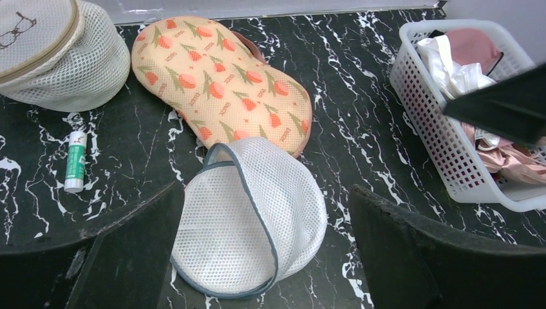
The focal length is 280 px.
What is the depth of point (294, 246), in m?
0.336
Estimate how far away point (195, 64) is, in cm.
42.1
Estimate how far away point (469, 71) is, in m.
0.413
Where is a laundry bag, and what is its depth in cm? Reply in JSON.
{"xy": [253, 226], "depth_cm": 34.4}
